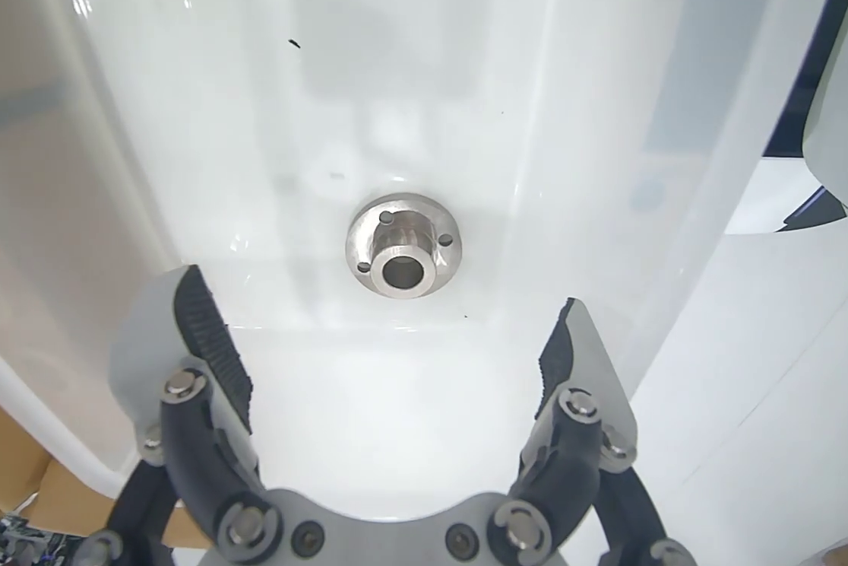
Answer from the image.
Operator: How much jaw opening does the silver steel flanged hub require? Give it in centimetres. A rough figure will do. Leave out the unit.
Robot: 6
